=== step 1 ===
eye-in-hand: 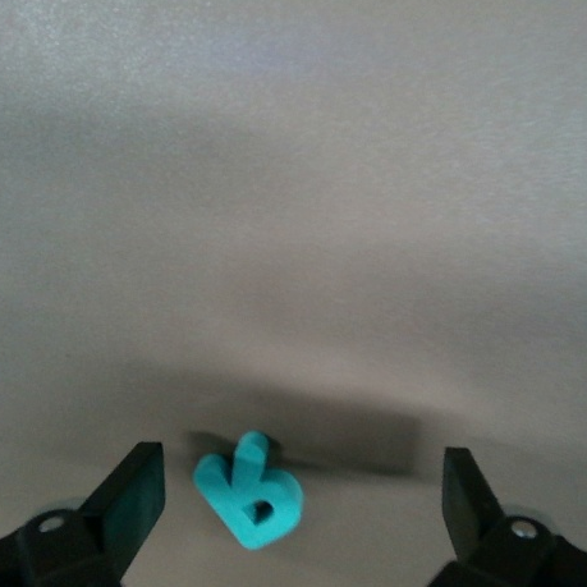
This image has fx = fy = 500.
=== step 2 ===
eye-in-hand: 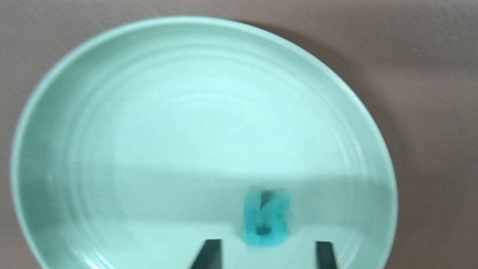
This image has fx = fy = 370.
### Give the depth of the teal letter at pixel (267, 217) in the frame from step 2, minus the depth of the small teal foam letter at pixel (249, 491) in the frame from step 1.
0.054 meters

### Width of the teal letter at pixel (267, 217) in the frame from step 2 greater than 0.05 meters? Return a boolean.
False

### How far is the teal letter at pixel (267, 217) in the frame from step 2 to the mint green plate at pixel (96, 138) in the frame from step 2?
0.103 meters

